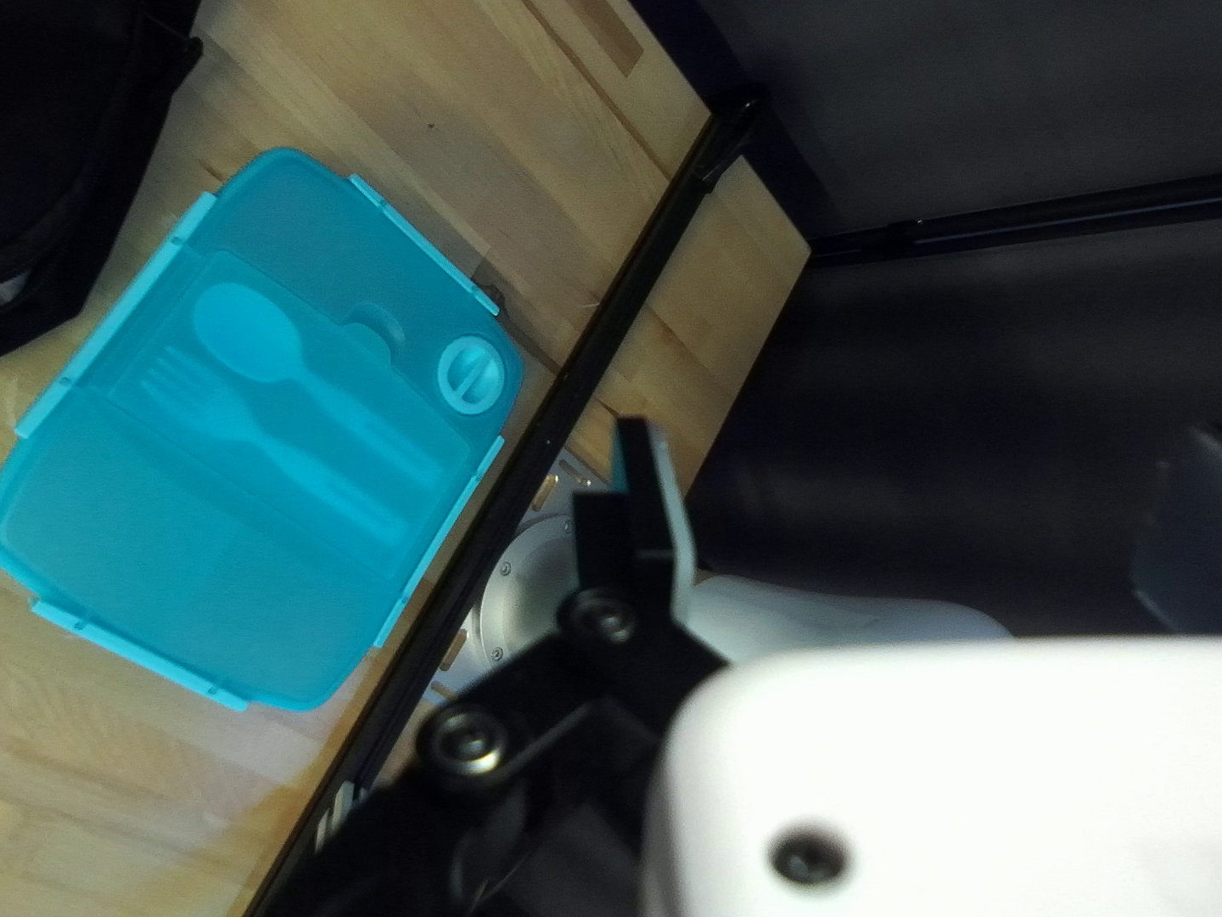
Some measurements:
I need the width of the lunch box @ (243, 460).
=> 24.2 cm
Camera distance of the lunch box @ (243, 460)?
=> 40.4 cm
